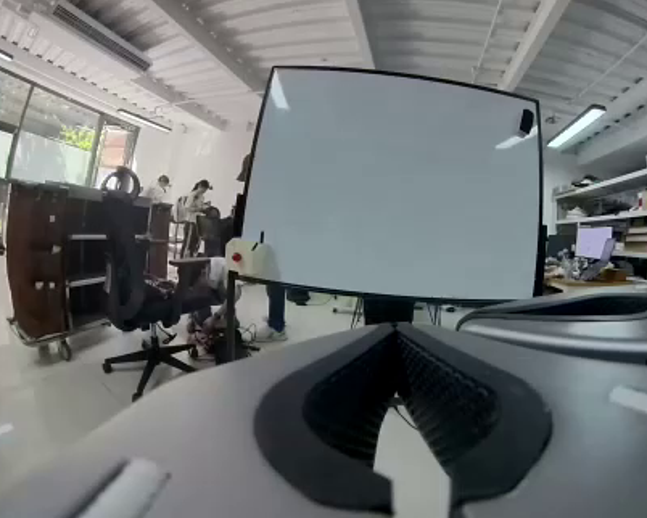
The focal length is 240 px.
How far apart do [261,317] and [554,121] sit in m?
4.509

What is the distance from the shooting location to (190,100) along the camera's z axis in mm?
3526

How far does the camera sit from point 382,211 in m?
0.821

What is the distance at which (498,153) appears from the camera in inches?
27.54

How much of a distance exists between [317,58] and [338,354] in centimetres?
309.8

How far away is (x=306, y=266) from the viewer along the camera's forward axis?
2.970 feet

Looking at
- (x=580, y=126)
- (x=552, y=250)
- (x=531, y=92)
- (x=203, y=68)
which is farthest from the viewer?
(x=203, y=68)

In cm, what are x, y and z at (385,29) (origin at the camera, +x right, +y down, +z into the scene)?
(44.0, -206.5, 155.3)

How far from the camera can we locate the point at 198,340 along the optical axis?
1845 millimetres

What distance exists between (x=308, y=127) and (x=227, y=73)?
2.611 m

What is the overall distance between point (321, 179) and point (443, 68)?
2.349 metres

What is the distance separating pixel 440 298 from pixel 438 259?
14.1 cm

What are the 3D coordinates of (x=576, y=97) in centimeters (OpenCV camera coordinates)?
(289.5, -183.2, 142.1)

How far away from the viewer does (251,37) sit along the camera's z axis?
6.493ft

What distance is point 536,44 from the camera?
94.6 centimetres

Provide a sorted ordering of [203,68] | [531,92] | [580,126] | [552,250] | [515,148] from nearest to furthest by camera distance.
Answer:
[515,148], [580,126], [531,92], [552,250], [203,68]

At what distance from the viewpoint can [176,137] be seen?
4248 mm

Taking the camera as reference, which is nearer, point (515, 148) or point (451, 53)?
point (515, 148)

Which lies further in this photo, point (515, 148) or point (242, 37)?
point (242, 37)

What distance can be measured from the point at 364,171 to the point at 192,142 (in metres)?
4.659

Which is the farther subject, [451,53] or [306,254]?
[451,53]

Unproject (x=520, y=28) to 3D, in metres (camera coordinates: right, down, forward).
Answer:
(1.521, -1.890, 0.984)

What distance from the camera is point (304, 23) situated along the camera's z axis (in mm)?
1673
